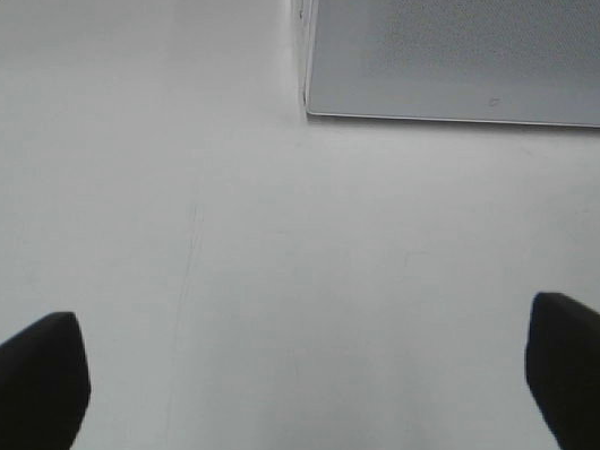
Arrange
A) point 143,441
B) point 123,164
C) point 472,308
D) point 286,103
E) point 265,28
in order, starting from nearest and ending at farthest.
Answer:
1. point 143,441
2. point 472,308
3. point 123,164
4. point 286,103
5. point 265,28

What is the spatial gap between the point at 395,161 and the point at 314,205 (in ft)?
0.319

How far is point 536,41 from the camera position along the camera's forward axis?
0.472 metres

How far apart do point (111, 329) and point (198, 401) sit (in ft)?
0.273

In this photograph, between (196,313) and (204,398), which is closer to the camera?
(204,398)

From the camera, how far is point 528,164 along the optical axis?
53.1 centimetres

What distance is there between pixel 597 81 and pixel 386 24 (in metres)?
0.209

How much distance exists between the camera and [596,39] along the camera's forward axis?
47.1 cm

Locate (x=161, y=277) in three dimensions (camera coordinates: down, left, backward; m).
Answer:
(0.040, 0.105, -0.428)

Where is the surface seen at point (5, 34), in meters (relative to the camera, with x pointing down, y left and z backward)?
(-0.205, 0.316, -0.605)

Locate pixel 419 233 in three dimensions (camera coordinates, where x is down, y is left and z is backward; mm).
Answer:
(7, -101, -470)

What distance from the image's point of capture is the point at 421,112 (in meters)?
0.533

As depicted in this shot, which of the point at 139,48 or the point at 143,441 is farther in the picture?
the point at 139,48

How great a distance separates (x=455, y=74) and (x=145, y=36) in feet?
1.124

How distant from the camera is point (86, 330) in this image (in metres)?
0.397

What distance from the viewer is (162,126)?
53.2cm

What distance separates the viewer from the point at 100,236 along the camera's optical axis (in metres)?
0.448

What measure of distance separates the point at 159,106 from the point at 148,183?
0.102 metres

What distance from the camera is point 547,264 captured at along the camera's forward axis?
459 millimetres

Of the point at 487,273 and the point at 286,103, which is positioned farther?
the point at 286,103

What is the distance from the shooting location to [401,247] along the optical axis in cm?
46.0

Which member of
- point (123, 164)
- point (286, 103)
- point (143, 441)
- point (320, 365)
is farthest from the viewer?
point (286, 103)

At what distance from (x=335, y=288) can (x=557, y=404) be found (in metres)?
0.321
